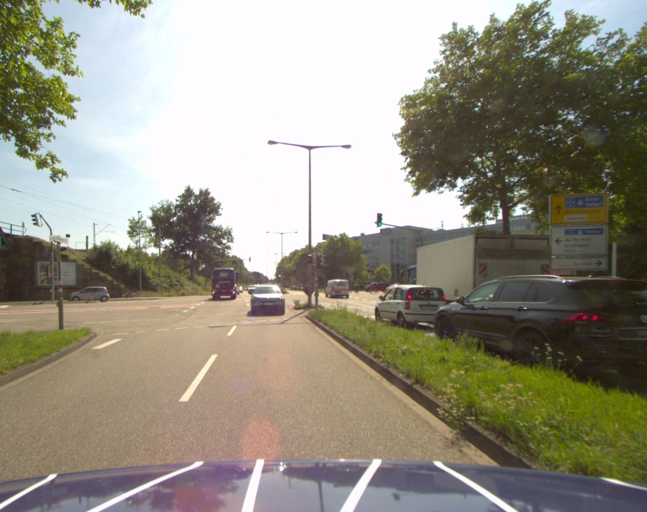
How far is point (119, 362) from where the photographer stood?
22.4 feet

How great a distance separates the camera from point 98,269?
118ft

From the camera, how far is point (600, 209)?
50.6ft

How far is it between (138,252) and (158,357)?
141ft

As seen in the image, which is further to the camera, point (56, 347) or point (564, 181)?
point (564, 181)

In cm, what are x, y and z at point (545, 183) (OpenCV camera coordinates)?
(985, -324, 1863)

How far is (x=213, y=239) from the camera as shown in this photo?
69.0 metres

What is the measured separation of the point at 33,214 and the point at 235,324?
17348mm

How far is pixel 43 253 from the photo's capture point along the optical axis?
1203 inches

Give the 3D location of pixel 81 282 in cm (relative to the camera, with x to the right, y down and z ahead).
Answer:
(-2615, 268, 3272)

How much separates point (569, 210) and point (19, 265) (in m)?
41.4

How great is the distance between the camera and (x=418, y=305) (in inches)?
473

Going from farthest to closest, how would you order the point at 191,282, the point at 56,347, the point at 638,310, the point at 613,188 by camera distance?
the point at 191,282, the point at 613,188, the point at 56,347, the point at 638,310

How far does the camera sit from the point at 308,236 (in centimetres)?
2204

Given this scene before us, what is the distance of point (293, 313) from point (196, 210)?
52.7 meters

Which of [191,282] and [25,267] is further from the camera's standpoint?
[191,282]

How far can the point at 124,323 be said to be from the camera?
14259 mm

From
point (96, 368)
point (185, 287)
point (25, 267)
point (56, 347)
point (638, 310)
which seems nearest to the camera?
point (638, 310)

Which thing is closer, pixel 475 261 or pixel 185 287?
pixel 475 261

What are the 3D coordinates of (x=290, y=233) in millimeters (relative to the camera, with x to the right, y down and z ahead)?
(-6280, -3567, 58137)

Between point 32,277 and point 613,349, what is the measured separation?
41.1m

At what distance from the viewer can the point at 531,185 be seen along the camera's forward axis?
1847 cm

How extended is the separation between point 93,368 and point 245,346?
12.3ft
